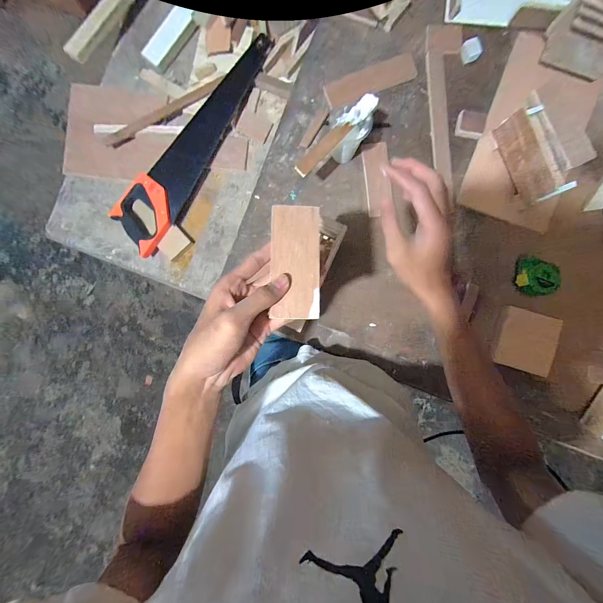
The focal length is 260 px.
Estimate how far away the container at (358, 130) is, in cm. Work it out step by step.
Endpoints: (374, 95), (331, 157)
Physical span: about 14.1 cm
Apparent span = sqrt((374 - 331)^2 + (157 - 95)^2) = 75 px
Distance from the camera = focal length * physical span / apparent span = 260 * 14.1 / 75 = 48.9 cm
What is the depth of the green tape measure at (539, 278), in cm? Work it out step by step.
Endpoints: (513, 276), (561, 276)
Physical span: about 9.3 cm
Apparent span = 561 - 513 = 48 px
Distance from the camera = focal length * physical span / apparent span = 260 * 9.3 / 48 = 50.4 cm
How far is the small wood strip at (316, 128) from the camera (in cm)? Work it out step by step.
Endpoints: (325, 109), (302, 147)
Physical span: about 9.1 cm
Apparent span = sqrt((325 - 302)^2 + (147 - 109)^2) = 44 px
Distance from the camera = focal length * physical span / apparent span = 260 * 9.1 / 44 = 53.8 cm
